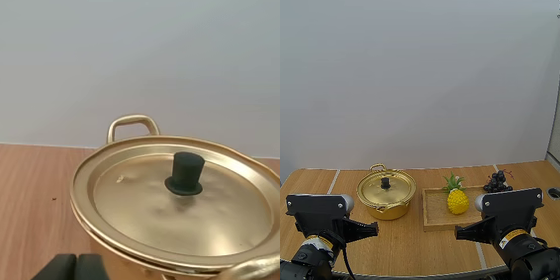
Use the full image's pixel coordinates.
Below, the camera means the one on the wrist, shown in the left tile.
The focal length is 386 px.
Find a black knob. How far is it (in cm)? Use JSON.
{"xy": [184, 173], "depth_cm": 27.3}
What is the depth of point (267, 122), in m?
0.481
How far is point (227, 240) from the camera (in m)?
0.245
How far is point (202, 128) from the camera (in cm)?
48.3
